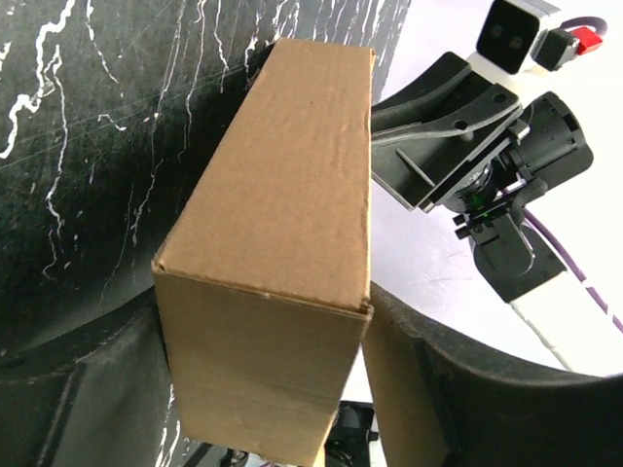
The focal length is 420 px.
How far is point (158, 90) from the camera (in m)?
0.145
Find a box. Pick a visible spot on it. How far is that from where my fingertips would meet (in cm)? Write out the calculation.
Where the fingertips would meet: pixel (268, 287), depth: about 14.9 cm
Box: pixel (261, 265), depth: about 9.8 cm
Forward = object depth - fingertip depth = 9.8 - 14.9 = -5.1 cm
Right of the fingertips: about -0.1 cm
Down from the fingertips: about -1.1 cm
Straight-line distance = sqrt(forward^2 + right^2 + down^2) = sqrt((-5.1)^2 + (-0.1)^2 + (-1.1)^2) = 5.2 cm
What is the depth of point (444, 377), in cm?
7.5
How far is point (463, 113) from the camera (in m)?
0.275
